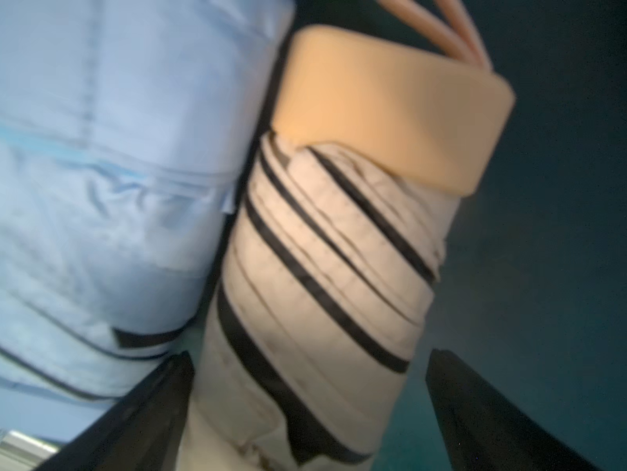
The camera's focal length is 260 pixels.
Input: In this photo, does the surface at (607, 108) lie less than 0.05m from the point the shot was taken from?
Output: No
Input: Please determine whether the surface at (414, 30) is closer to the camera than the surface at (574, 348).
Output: Yes
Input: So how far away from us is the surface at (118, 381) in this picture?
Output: ~0.075m
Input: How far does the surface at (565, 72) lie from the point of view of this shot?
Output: ~0.081m
